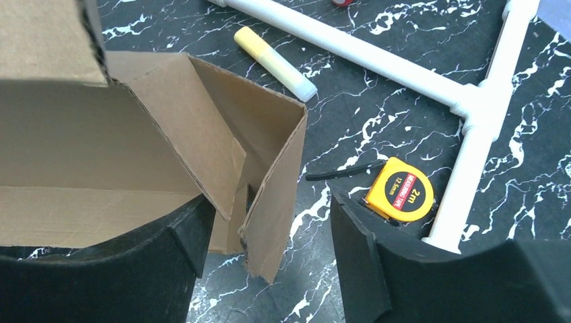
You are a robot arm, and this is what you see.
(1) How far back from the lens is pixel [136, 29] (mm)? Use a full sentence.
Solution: From where the picture was taken, pixel [136, 29] is about 360 mm away.
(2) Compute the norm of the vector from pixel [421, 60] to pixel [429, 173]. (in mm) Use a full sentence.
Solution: The vector from pixel [421, 60] to pixel [429, 173] has a length of 146 mm.
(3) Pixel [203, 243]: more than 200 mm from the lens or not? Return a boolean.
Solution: false
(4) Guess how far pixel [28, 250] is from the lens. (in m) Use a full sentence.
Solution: Looking through the camera, pixel [28, 250] is about 0.275 m away.
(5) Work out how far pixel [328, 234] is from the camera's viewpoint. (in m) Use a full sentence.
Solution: Pixel [328, 234] lies at roughly 0.287 m from the camera.
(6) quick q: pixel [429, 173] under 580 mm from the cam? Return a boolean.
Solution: true
